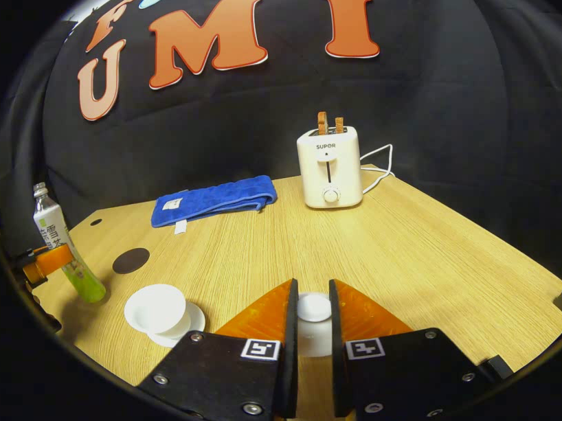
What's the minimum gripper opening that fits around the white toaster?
121 millimetres

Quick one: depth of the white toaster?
413 millimetres

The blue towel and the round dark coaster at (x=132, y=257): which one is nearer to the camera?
The round dark coaster

